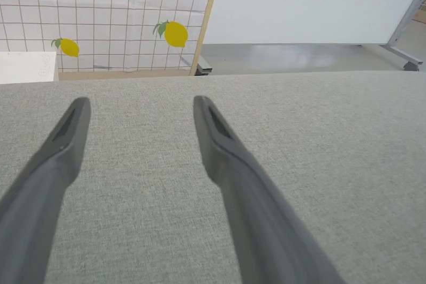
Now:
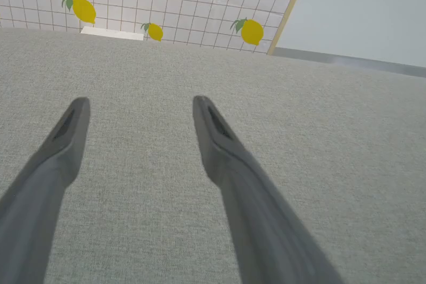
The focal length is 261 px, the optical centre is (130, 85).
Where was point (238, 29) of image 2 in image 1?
[161, 33]
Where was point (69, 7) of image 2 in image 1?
out of view
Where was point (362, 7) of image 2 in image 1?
out of view
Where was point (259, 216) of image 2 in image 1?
on the gripper
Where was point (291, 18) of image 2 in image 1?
[213, 13]
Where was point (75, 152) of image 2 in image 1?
on the gripper
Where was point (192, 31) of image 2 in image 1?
[112, 42]
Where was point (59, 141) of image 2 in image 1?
on the gripper
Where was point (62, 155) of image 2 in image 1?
on the gripper
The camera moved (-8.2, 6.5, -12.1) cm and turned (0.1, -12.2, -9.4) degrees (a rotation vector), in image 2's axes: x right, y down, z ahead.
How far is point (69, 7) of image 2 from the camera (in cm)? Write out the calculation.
Same point in image 1: out of view, so can't triangulate
Depth by eye: about 91.8 cm
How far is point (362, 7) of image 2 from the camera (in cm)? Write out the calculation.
Same point in image 1: out of view, so can't triangulate
Depth by eye: about 100.5 cm
